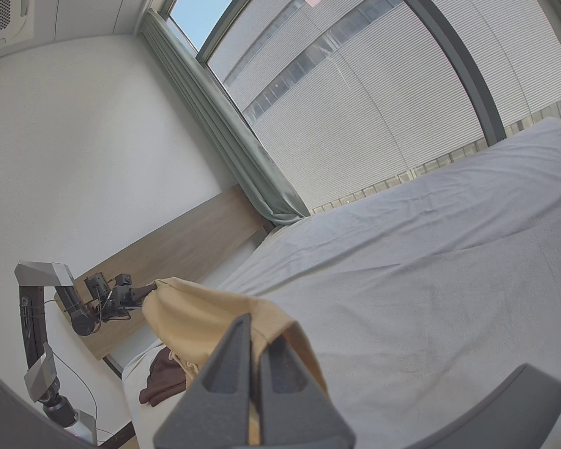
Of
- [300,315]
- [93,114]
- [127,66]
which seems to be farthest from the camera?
[127,66]

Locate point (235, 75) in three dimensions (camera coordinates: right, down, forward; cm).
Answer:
(-33.0, -119.7, 129.7)

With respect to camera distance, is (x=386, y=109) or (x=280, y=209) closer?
(x=386, y=109)

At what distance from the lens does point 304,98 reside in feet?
3.870

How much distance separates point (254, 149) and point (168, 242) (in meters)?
0.869

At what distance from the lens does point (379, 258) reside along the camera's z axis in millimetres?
588

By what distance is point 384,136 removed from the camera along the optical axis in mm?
1065

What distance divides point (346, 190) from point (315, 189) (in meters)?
0.231

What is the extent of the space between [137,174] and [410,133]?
5.624 ft

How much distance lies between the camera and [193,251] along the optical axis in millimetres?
1139

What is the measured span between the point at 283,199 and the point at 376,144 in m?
0.739

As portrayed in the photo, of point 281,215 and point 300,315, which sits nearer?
point 300,315

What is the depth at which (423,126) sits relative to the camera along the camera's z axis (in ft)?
3.030

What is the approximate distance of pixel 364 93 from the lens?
3.267 feet

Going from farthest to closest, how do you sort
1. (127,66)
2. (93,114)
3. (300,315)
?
1. (127,66)
2. (93,114)
3. (300,315)

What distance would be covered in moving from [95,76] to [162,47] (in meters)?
0.646

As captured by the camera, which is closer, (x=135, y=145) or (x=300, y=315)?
(x=300, y=315)

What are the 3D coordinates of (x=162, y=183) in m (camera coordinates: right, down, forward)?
(-0.796, -0.276, 1.165)

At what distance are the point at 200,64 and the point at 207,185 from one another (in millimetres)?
1039

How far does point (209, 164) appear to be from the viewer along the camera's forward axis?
4.828 feet

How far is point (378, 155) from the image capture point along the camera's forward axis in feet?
3.721

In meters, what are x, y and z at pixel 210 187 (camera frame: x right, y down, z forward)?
(-0.534, -0.282, 1.419)

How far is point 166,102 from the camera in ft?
4.286
